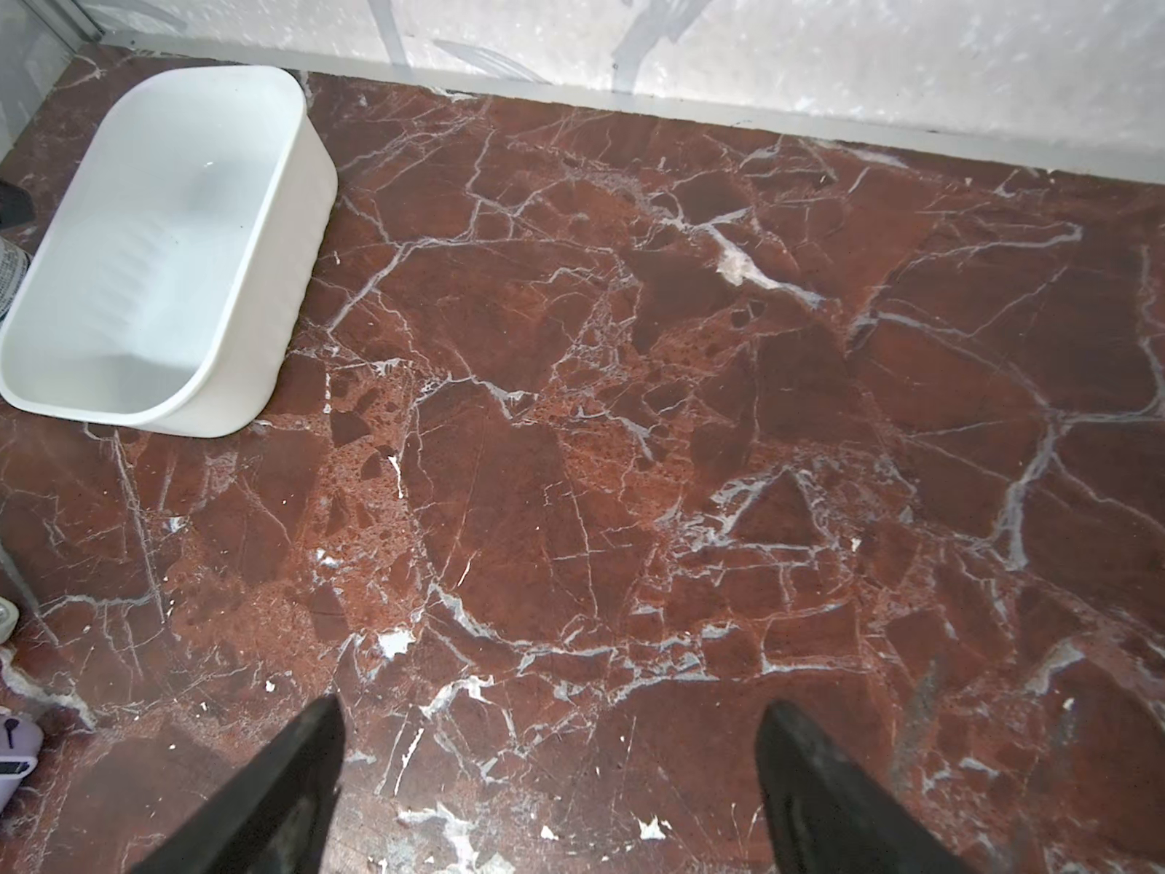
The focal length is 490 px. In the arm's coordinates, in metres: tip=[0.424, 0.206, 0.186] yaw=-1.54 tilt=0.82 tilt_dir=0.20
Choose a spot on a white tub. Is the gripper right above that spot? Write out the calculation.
White tub: at (156, 304)
Where the gripper would land: (605, 662)
Offset right in the image ≈ -0.342 m
Offset up in the image ≈ 0.234 m
Image right, in the arm's axes = (cos(yaw), sin(yaw)) = (cos(-1.54), sin(-1.54)) = (0.031, -1.000)
Image up, in the arm's axes = (-sin(yaw), cos(yaw)) = (1.000, 0.031)
Move = offset right · image right + offset up · image up = -0.342 · (0.031, -1.000) + 0.234 · (1.000, 0.031) = (0.223, 0.349) m
Goal = tip + move = (0.424, 0.206) + (0.223, 0.349) = (0.647, 0.555) m
Distance to move = √(0.223² + 0.349²) = 0.414 m
Lined up (within 0.02 m)? 0.414 ≥ 0.02, so no
